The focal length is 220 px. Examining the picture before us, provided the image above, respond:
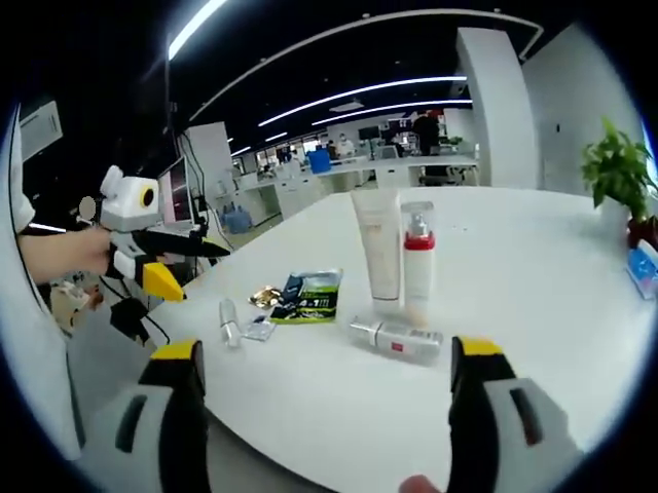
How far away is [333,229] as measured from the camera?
2.309ft

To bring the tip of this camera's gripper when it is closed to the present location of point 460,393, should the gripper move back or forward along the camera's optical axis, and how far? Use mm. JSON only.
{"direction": "back", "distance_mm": 72}

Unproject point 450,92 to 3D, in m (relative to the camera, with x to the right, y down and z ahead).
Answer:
(3.213, -3.963, 3.850)

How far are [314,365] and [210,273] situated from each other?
19.10 inches

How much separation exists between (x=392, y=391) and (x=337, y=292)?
21.7cm

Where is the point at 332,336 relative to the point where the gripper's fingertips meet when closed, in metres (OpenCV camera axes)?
(-0.003, 0.077, 0.166)

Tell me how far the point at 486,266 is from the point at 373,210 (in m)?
0.285

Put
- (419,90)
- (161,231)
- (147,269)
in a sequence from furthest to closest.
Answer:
1. (419,90)
2. (161,231)
3. (147,269)

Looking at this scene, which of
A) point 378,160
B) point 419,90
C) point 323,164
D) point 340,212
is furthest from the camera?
point 419,90

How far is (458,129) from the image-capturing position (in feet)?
13.761

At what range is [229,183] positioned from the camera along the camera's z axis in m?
3.875

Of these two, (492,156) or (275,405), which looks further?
(492,156)

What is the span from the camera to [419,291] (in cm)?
25.0

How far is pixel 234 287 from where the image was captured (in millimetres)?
484

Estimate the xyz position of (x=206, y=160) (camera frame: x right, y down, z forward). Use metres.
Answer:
(-2.587, -1.812, 3.840)

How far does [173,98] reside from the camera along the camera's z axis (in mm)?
2326

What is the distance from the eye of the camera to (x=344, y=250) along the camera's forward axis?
0.544 meters

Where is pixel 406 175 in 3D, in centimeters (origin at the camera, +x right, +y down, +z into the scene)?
(88.1, -77.9, 219.0)

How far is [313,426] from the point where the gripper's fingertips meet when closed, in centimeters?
14.6

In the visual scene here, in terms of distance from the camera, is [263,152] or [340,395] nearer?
[340,395]

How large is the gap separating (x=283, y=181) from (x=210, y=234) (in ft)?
4.571

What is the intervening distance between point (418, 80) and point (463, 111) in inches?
65.99

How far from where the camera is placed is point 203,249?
273mm

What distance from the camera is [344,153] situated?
5328 millimetres

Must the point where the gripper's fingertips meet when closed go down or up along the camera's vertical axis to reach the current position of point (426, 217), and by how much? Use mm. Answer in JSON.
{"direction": "up", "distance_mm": 87}

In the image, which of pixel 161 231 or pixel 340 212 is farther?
pixel 340 212

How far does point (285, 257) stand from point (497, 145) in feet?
8.621
